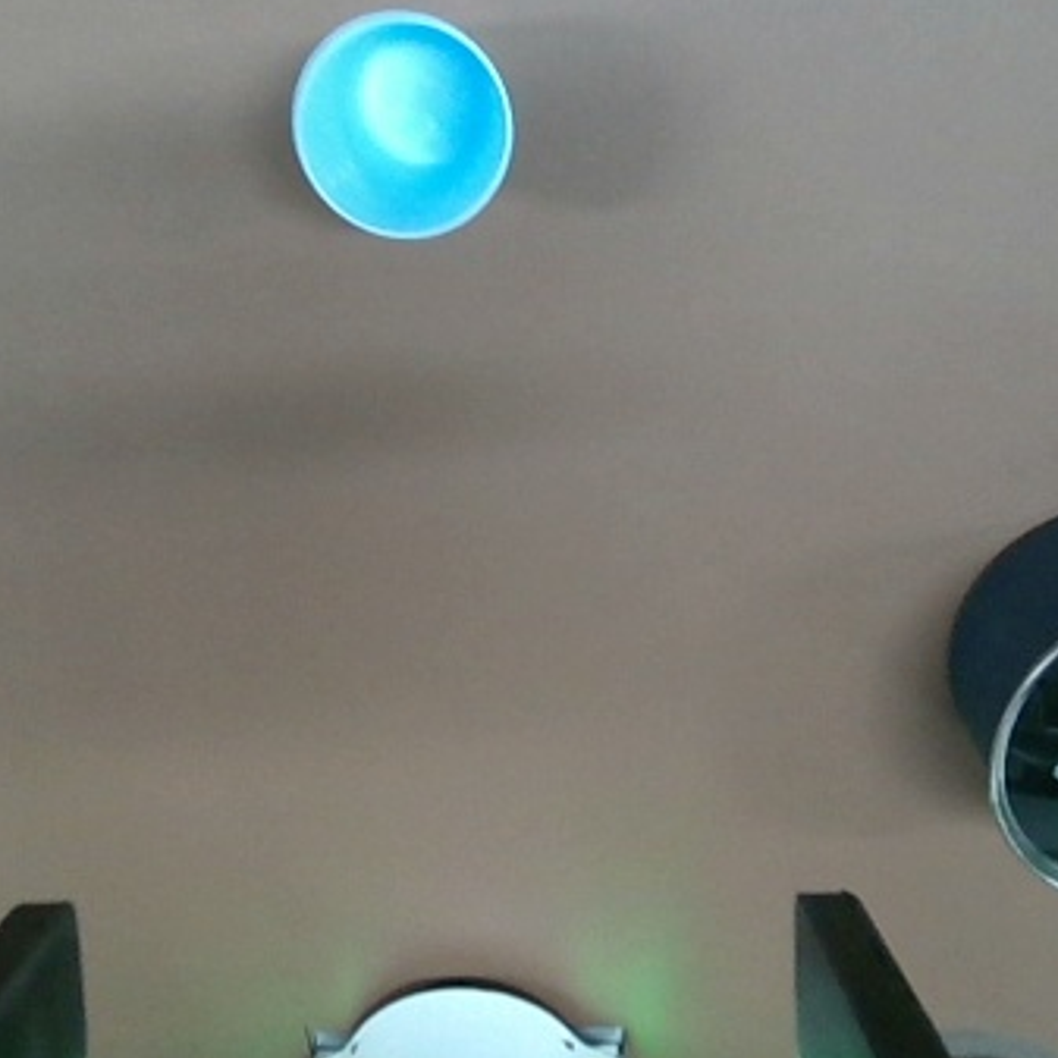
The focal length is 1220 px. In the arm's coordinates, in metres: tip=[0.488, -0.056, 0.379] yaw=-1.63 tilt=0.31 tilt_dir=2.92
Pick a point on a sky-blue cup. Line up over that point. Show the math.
Sky-blue cup: at (400, 105)
Spot straight below the gripper: (533, 237)
Error right in the picture ≈ -0.052 m
Error up in the picture ≈ 0.058 m
Picture right, in the arm's axes = (cos(yaw), sin(yaw)) = (cos(-1.63), sin(-1.63)) = (-0.059, -0.998)
Picture up, in the arm's axes = (-sin(yaw), cos(yaw)) = (0.998, -0.059)
Move = error right × picture right + error up × picture up = -0.052 × (-0.059, -0.998) + 0.058 × (0.998, -0.059) = (0.061, 0.048) m
Goal = tip + move = (0.488, -0.056) + (0.061, 0.048) = (0.549, -0.008) m
Length of the move = √(0.061² + 0.048²) = 0.078 m
Lined up before moving (within 0.02 m)? 0.078 ≥ 0.02, so no
